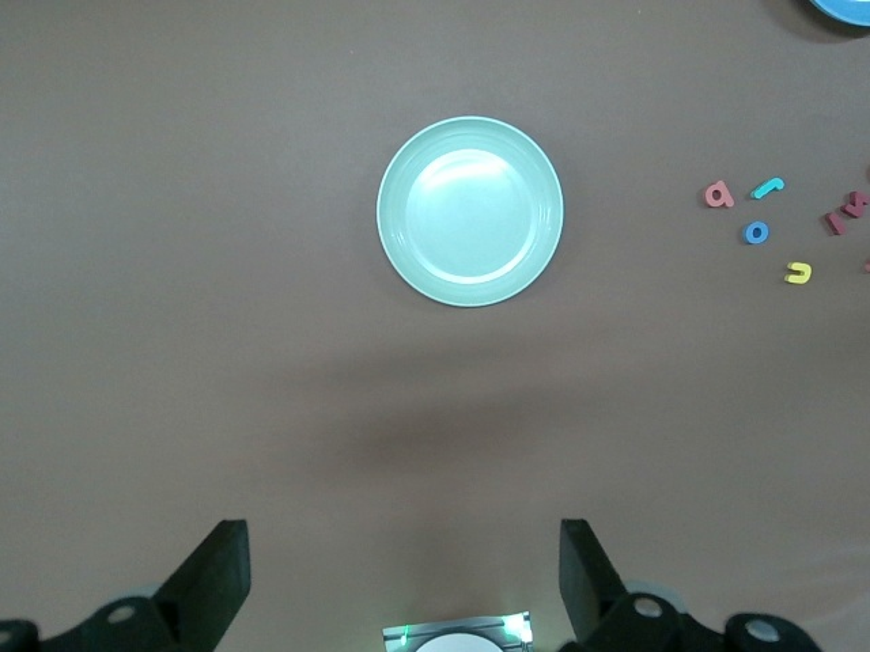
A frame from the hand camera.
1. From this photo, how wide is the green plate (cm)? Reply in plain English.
The true width of the green plate is 19.7 centimetres.
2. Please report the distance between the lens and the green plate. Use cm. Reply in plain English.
The range from the camera to the green plate is 57.5 centimetres.
